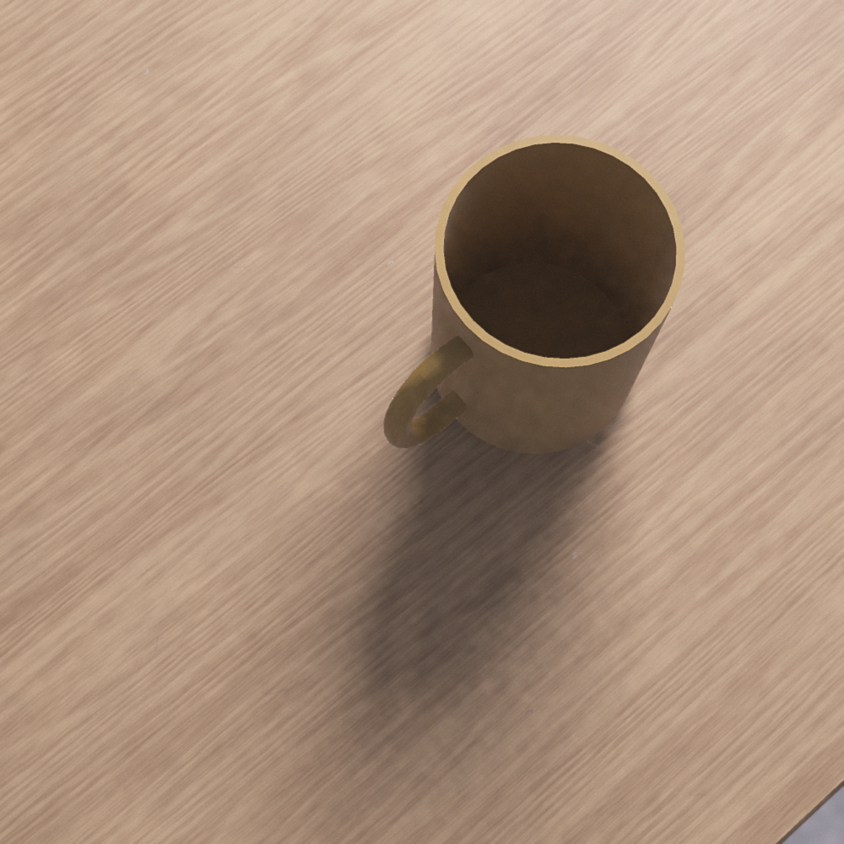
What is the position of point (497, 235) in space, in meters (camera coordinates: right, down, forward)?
(0.030, -0.074, 0.567)

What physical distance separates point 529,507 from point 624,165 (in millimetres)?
150

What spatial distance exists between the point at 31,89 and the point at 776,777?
16.85 inches

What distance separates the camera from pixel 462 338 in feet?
1.62

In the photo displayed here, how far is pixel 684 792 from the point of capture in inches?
21.55

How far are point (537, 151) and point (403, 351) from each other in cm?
12.4

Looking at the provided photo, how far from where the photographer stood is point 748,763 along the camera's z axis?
0.55 metres

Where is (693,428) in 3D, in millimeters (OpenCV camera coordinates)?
(112, 3, 588)

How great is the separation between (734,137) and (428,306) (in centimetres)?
15.7

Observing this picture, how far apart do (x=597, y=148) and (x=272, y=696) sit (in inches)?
9.57

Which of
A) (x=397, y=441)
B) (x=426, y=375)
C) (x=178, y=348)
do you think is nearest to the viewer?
(x=426, y=375)

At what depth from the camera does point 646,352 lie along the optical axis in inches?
20.02

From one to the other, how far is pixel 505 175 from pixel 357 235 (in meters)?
0.11

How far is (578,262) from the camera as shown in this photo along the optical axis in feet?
1.94

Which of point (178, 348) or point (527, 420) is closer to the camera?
point (527, 420)

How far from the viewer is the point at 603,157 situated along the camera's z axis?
0.50m

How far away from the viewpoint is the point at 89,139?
0.62 meters

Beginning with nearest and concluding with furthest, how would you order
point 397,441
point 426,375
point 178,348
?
point 426,375, point 397,441, point 178,348

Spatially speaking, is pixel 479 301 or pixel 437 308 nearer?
pixel 437 308

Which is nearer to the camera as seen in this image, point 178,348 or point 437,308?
point 437,308

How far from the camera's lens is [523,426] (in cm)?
54.8

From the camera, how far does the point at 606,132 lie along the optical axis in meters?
0.62

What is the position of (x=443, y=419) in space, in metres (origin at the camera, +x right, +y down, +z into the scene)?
(0.008, -0.001, 0.557)
